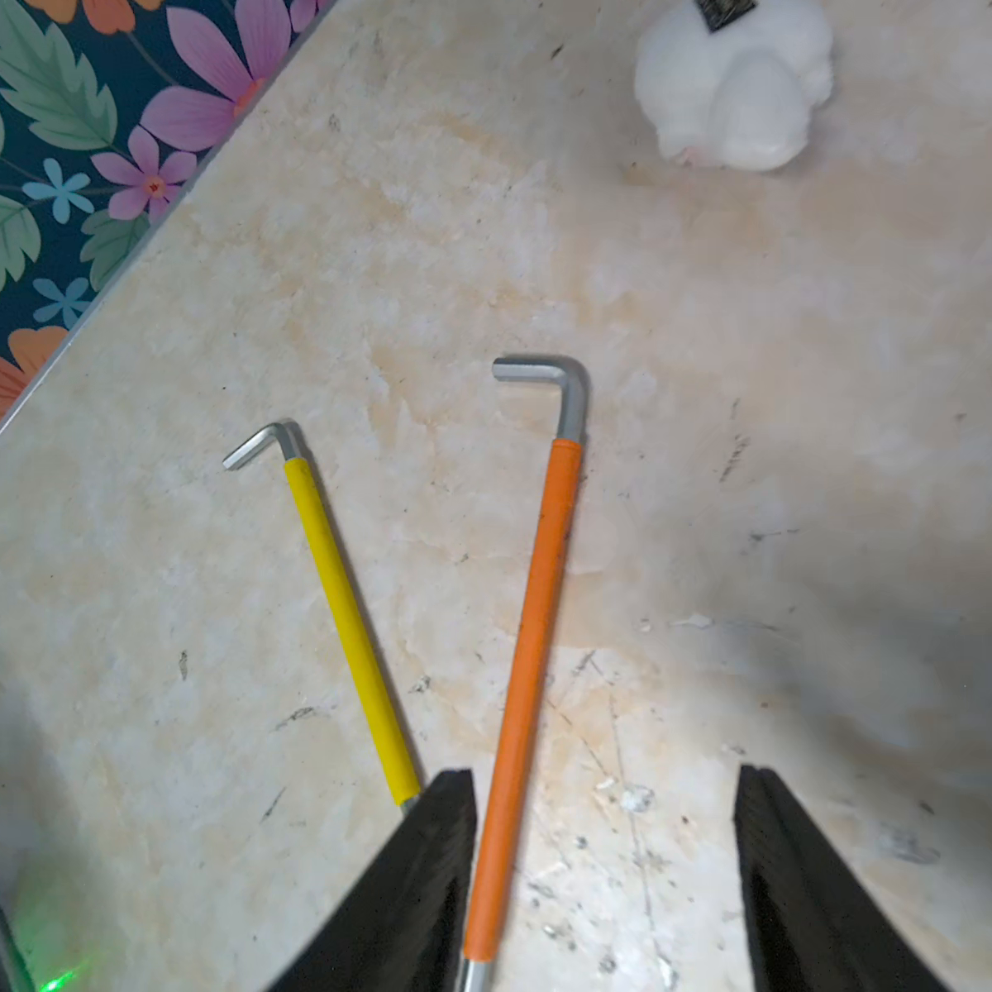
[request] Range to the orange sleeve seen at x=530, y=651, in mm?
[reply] 185 mm
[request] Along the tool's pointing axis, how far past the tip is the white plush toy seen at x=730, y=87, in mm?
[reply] 163 mm
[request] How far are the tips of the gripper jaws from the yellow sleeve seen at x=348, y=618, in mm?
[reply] 142 mm
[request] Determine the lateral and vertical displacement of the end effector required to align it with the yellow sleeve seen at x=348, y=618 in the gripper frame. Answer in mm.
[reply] left by 86 mm, down by 46 mm
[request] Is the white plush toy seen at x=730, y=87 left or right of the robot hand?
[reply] right
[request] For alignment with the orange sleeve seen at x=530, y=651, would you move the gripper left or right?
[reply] left
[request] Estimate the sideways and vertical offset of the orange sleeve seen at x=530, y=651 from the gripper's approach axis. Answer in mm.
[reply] left by 16 mm, down by 40 mm
